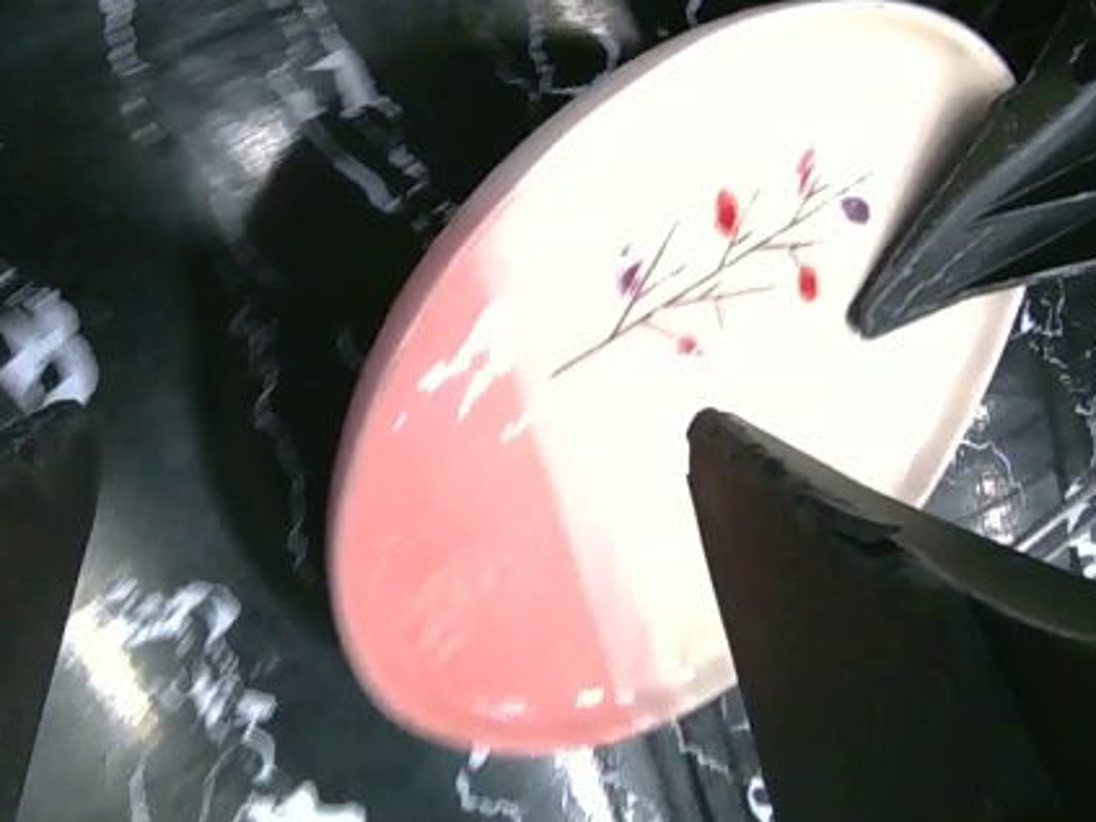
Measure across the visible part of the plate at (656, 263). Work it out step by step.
Actual span ≈ 19.7 cm
Opposite edges: (357, 670), (1000, 60)
Span in the image = √((1000 - 357)² + (670 - 60)²) = 886 px
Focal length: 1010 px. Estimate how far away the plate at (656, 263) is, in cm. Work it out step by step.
Depth = focal length · actual span / span in the image = 1010 · 19.7 / 886 = 22.5 cm
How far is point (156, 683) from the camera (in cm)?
24.1
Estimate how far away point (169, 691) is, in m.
0.243
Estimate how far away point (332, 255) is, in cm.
23.8
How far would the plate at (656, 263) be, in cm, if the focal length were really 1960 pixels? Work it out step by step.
Depth = focal length · actual span / span in the image = 1960 · 19.7 / 886 = 43.6 cm
